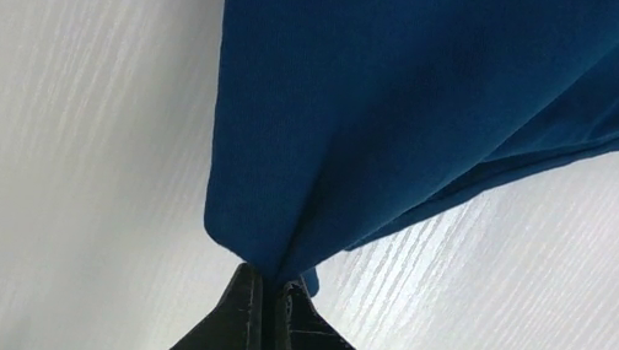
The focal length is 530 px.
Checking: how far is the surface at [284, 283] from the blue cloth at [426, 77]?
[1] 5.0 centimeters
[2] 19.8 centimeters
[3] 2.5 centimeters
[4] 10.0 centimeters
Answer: [4] 10.0 centimeters
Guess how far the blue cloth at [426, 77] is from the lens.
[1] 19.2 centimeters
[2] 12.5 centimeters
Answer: [1] 19.2 centimeters
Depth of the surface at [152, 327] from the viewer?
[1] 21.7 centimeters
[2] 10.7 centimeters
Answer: [1] 21.7 centimeters
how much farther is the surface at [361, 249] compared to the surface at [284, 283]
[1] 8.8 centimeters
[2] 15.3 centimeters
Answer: [1] 8.8 centimeters
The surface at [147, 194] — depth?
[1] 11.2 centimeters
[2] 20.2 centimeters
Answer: [2] 20.2 centimeters
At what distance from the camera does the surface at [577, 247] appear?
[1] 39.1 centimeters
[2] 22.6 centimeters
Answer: [2] 22.6 centimeters
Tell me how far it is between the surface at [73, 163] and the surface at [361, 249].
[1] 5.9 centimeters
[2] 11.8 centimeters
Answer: [2] 11.8 centimeters
